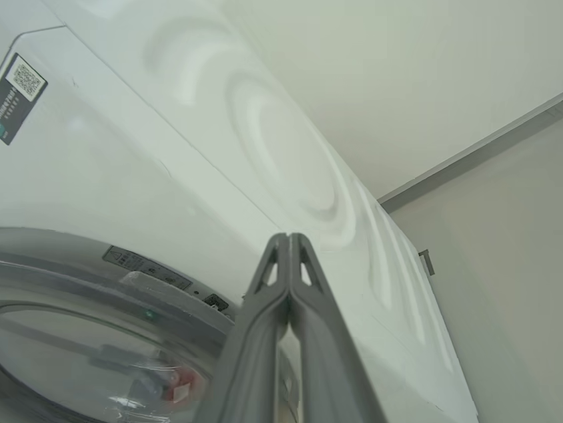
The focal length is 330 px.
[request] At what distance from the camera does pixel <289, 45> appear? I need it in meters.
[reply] roughly 0.694 m
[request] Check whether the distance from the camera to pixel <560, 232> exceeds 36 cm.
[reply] yep
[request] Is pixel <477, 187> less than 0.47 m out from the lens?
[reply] nope
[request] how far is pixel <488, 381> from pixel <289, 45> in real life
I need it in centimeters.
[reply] roughly 69.9 cm
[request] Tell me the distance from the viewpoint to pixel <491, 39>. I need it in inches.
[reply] roughly 25.3 in
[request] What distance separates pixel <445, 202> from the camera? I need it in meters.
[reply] roughly 0.819 m
